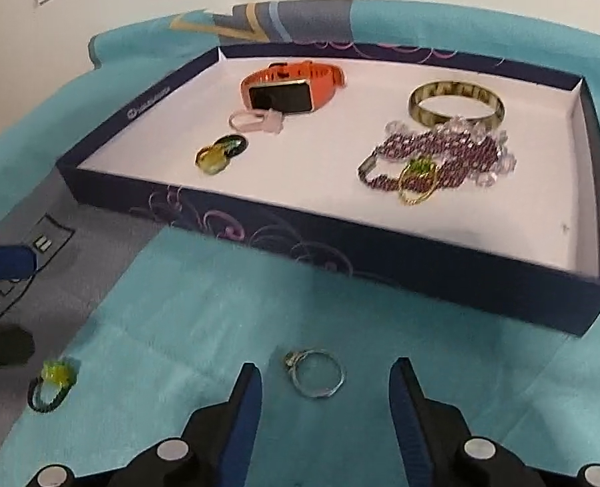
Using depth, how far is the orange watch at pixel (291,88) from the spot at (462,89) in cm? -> 11.7cm
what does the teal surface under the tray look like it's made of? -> It looks like woven fabric.
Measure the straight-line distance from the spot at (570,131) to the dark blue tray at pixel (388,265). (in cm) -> 17.4cm
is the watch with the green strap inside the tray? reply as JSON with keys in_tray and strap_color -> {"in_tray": true, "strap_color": "orange"}
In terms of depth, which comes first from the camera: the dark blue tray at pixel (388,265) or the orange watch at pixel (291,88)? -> The dark blue tray
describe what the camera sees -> A shallow dark-edged tray holding a watch, a bangle, a beaded bracelet and some rings sits on a teal and grey cloth, with two more rings outside it and gripper fingers at the bottom of the view.
